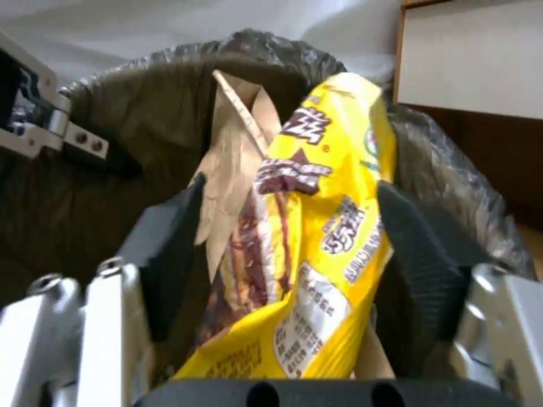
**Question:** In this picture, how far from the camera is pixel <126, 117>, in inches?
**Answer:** 7.8 inches

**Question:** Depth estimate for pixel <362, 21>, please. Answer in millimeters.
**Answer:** 558 millimeters

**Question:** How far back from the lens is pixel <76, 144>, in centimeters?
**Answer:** 17.4 centimeters

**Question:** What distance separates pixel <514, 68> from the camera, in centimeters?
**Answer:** 43.8 centimeters

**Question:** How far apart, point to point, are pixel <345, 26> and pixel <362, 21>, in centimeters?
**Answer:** 4.4 centimeters

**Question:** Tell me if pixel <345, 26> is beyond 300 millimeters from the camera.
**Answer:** Yes

